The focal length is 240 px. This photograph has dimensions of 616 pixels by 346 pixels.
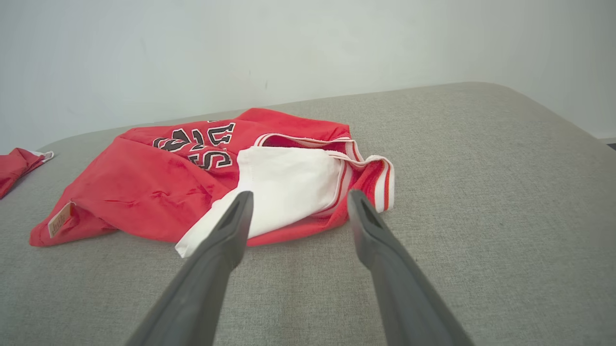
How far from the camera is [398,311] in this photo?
0.064 m

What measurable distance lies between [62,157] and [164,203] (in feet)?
1.144

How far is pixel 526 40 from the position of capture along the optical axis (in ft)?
1.650

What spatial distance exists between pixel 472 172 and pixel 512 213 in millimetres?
56

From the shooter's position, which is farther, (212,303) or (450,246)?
(450,246)

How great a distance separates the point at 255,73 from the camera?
1.871 ft

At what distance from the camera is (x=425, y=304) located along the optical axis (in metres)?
0.061

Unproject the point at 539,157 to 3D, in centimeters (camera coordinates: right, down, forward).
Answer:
(25.3, -3.7, 24.9)

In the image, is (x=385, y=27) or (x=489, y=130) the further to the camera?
(x=385, y=27)

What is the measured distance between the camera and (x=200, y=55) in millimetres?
545

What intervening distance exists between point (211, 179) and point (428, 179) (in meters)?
0.222

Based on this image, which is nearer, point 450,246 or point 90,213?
point 450,246

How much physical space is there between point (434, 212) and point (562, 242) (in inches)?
3.92

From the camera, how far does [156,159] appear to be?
0.929 feet

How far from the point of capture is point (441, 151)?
27.1 centimetres

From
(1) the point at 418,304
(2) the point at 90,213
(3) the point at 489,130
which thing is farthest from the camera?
(3) the point at 489,130

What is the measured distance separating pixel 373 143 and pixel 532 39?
55.0cm

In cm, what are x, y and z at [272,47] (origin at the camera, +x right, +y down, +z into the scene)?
(-8.5, -32.9, 53.3)

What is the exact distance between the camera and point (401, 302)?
0.212 ft

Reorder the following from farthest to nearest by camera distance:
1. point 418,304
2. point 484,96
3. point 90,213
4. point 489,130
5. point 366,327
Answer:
point 484,96 → point 489,130 → point 90,213 → point 366,327 → point 418,304

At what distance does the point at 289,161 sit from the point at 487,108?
12.63 inches

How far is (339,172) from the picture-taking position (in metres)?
0.208

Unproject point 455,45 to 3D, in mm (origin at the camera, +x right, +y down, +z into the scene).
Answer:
(330, -331, 520)
